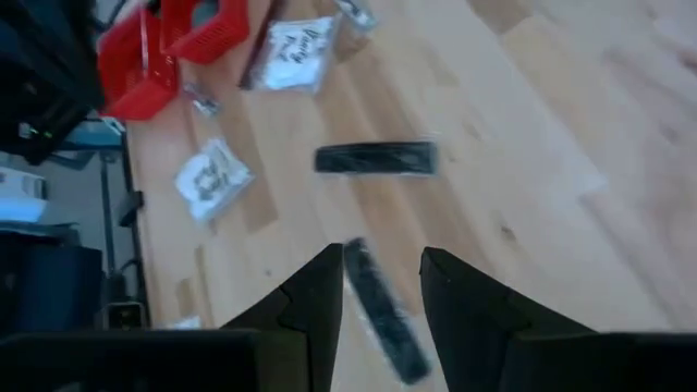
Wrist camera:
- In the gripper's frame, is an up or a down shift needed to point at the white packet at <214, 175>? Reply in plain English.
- In the gripper's own frame, pointing straight at the white packet at <214, 175> requires the gripper to move down.
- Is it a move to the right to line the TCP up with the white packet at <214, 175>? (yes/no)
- No.
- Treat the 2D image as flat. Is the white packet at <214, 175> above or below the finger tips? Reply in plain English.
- The white packet at <214, 175> appears above the finger tips in the 2D image.
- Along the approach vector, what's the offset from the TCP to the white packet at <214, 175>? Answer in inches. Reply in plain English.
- Along the gripper's pointing direction, the white packet at <214, 175> lies ahead of the fingertips by 11.9 inches.
